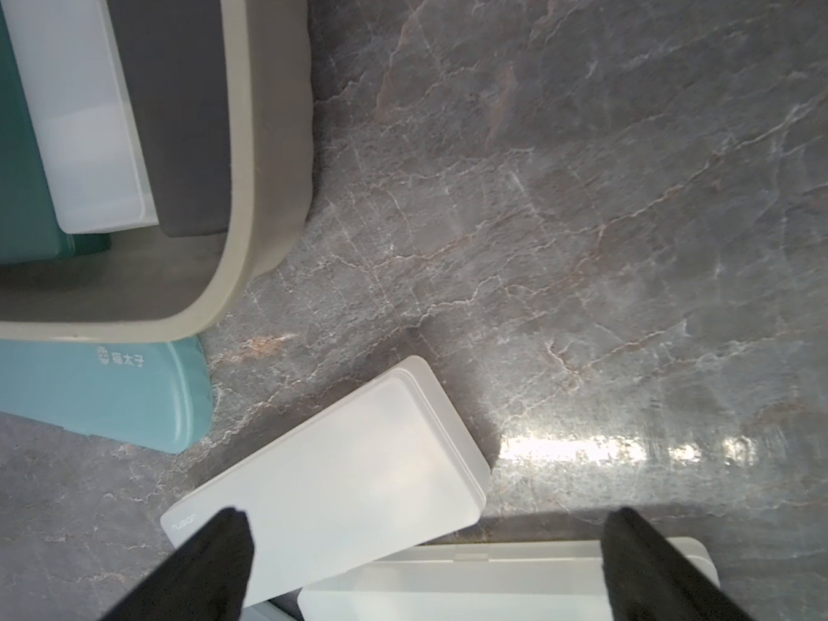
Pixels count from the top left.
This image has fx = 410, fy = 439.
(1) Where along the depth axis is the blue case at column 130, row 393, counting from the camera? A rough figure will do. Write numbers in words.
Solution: nine inches
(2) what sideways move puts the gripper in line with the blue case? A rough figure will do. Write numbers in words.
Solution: seven inches to the left
